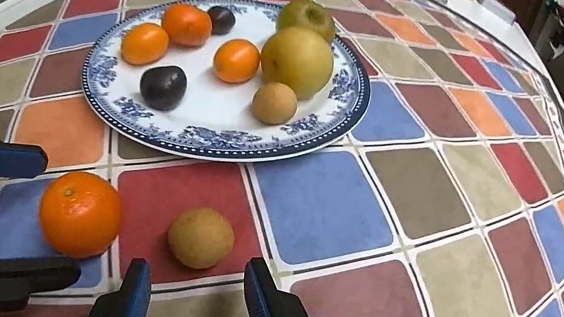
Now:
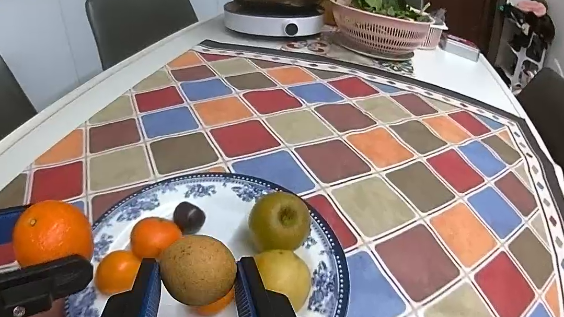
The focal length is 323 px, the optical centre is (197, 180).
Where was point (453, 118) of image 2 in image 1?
[479, 42]
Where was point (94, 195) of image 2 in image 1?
[128, 9]
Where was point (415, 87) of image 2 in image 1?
[446, 11]
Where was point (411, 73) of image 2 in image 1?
[444, 3]
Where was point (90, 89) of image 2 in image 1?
out of view
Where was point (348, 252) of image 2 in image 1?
[368, 78]
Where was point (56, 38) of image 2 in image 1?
out of view
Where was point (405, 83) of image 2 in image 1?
[437, 6]
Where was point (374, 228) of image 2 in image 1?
[394, 72]
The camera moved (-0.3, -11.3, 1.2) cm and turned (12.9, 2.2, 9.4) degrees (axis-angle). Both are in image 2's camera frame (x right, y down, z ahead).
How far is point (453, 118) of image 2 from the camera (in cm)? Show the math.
Match in image 1: (479, 42)
Lens distortion: too large to triangulate
Depth ≈ 38.4 cm
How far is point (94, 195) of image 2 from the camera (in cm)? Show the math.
Match in image 1: (128, 9)
Lens distortion: too large to triangulate
Depth ≈ 32.6 cm
